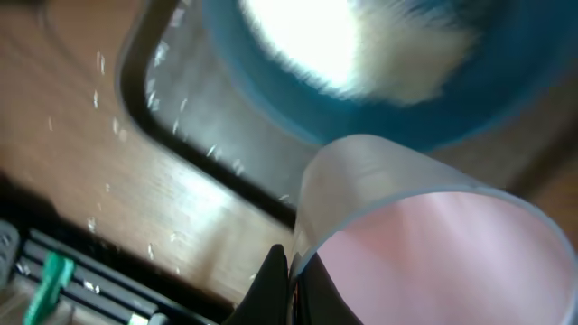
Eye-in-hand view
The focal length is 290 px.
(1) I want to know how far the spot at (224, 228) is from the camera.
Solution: The camera is 25.2 cm from the spot at (224, 228).
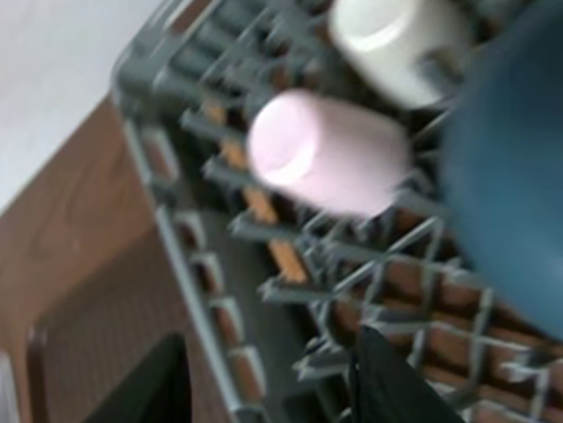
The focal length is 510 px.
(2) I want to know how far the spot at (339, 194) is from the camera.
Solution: The camera is 30.0 cm from the spot at (339, 194).
